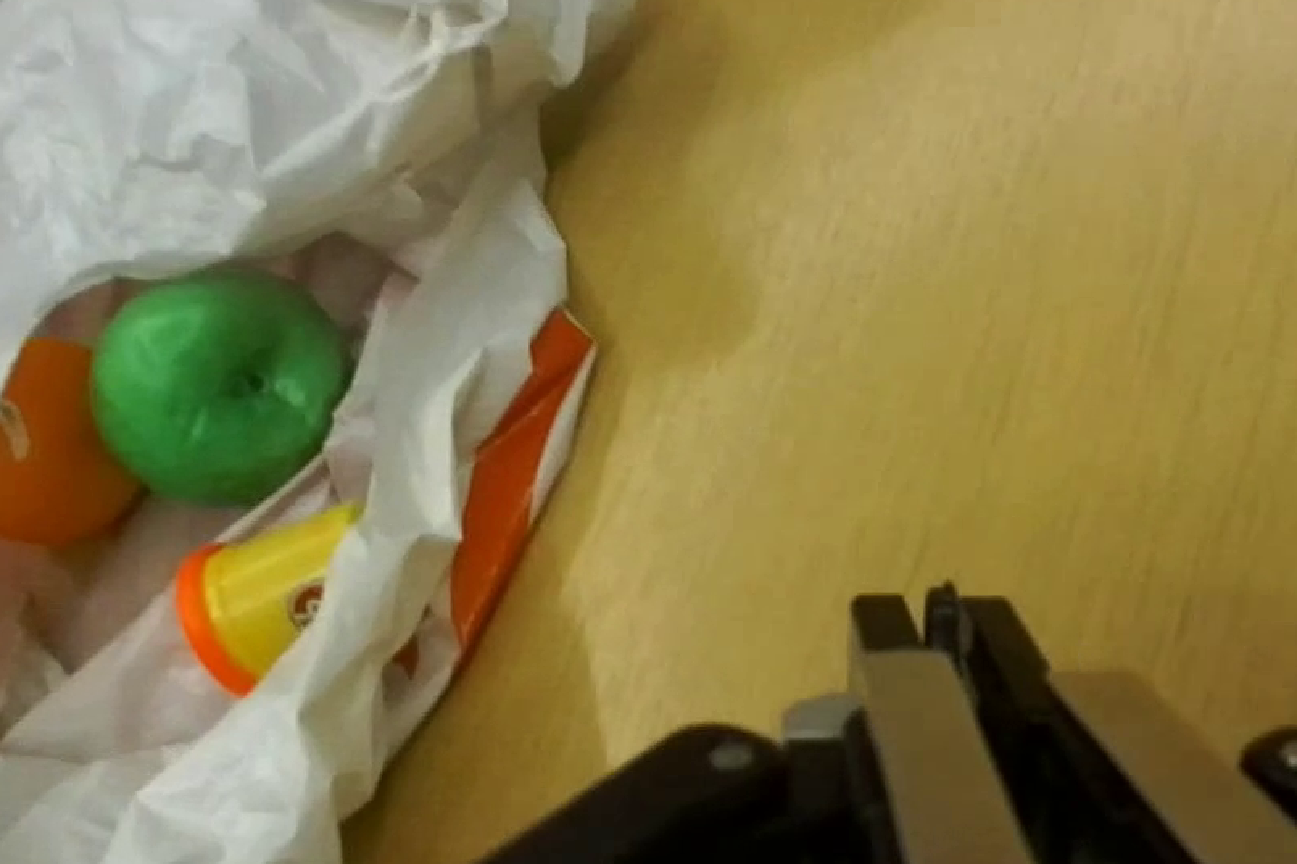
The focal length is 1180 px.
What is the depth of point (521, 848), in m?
0.102
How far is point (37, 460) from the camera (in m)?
0.420
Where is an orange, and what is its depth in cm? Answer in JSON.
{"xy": [42, 448], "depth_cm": 41.8}
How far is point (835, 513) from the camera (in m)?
0.319
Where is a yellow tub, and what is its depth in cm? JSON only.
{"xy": [284, 585], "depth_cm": 34.9}
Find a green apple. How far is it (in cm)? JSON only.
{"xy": [221, 392], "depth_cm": 37.1}
